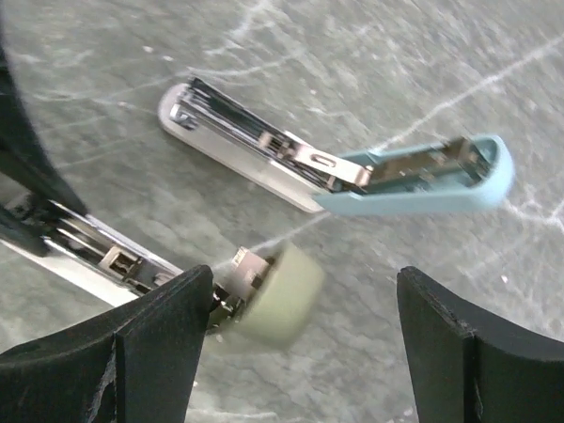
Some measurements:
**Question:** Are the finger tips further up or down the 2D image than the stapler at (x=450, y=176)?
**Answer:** The finger tips are further down in the 2D image.

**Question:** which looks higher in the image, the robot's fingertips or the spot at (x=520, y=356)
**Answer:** In the image, the robot's fingertips appear higher than the spot at (x=520, y=356).

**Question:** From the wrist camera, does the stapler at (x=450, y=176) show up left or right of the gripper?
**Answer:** Easy: right.

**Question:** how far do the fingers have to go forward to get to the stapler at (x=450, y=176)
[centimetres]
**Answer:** 3.7 cm forward.

